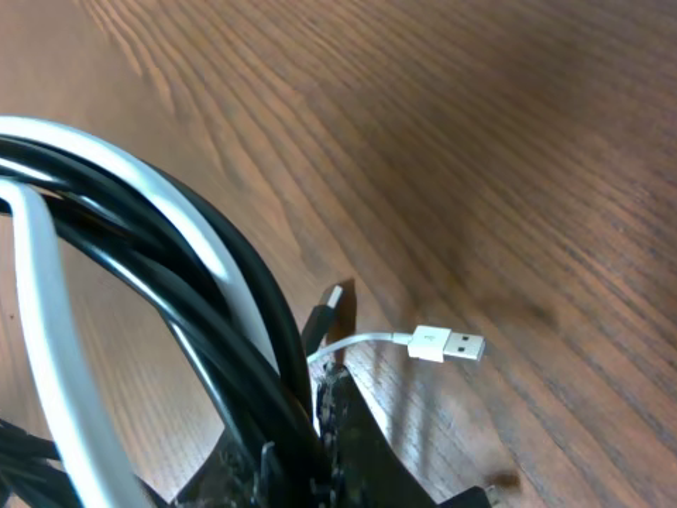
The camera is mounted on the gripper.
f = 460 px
Q: Please determine whether the surface at (351, 110) is closer to the camera than the surface at (71, 95). Format: JSON
A: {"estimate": true}
Q: does the surface at (426, 81) sit closer to the lens than the surface at (37, 206) does
Format: JSON
A: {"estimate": false}
Q: Which object lies further away from the lens, the surface at (545, 186) or the surface at (320, 294)? Format: JSON
A: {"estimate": "surface at (320, 294)"}
Q: The surface at (395, 206) — depth (mm)? Roughly is fine. Format: JSON
A: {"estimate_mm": 235}
